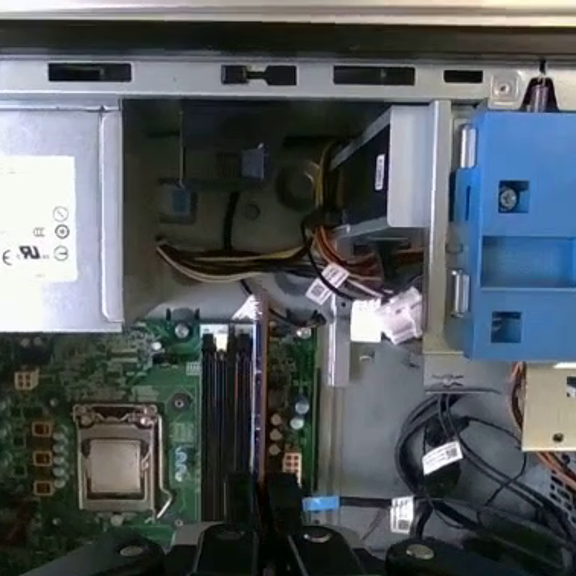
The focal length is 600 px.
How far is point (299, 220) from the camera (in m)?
0.360
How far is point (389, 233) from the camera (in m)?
0.240
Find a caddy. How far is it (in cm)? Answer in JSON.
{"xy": [526, 233], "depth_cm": 19.7}
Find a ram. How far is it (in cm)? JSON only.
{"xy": [259, 401], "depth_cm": 34.3}
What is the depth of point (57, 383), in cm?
36.0
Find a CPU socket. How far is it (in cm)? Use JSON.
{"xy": [119, 467], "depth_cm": 36.0}
